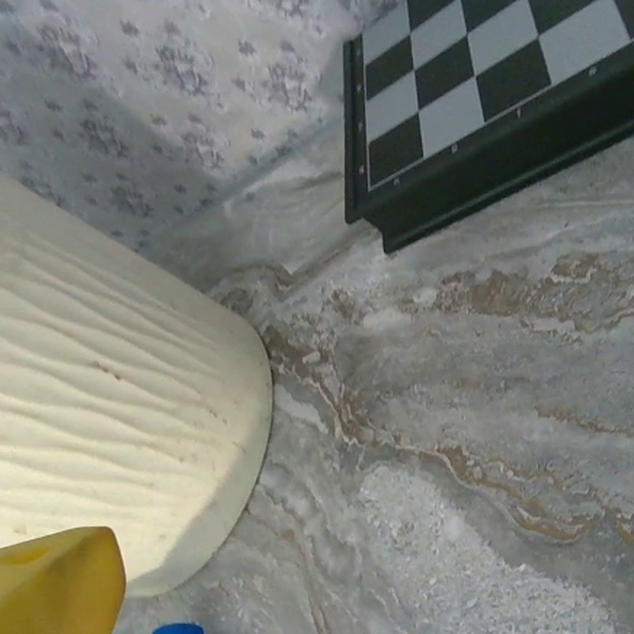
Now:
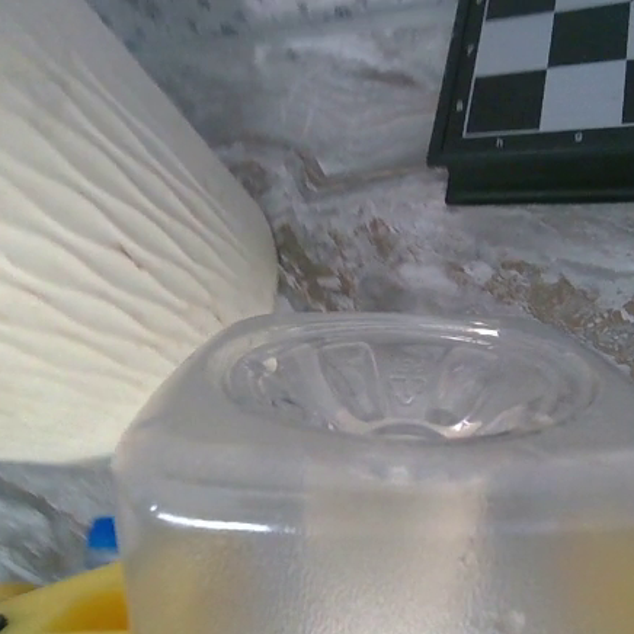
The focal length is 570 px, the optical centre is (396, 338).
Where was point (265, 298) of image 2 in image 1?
[258, 388]
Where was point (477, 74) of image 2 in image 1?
[369, 140]
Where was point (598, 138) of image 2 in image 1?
[470, 142]
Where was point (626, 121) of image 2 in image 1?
[487, 119]
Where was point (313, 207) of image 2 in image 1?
[287, 303]
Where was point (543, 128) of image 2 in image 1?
[426, 155]
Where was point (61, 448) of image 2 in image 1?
hidden
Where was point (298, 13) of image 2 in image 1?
[251, 166]
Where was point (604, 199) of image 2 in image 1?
[507, 192]
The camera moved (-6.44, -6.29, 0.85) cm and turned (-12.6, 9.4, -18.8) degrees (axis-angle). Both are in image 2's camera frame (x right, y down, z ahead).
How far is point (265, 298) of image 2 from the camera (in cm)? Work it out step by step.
Same point in image 1: (258, 388)
Lens distortion: small
With the camera's turn undone = (258, 388) rotated by (12.6, -9.4, 18.8) degrees = (164, 196)
Parallax in y = 196 - 298 = -102 px
Pixels from centre = 196 - 338 = -142 px
Depth = (focal length * move down - pixels from centre * move ahead) / parallax = (570 * (-6.29) - (-142) * 0.85) / (-102) = (-3585.3 - (-120.7)) / (-102) = -3464.6 / (-102) = 34.0 cm
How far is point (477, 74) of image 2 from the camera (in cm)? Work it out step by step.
Same point in image 1: (369, 140)
Lens distortion: small
With the camera's turn undone = (369, 140) rotated by (12.6, -9.4, 18.8) degrees = (363, -31)
Parallax in x = 363 - 477 = -114 px
Pixels from centre = 363 - 396 = -33 px
Depth = (focal length * move right - pixels from centre * move ahead) / parallax = (570 * (-6.44) - (-33) * 0.85) / (-114) = (-3670.8 - (-28.05)) / (-114) = -3642.75 / (-114) = 32.0 cm
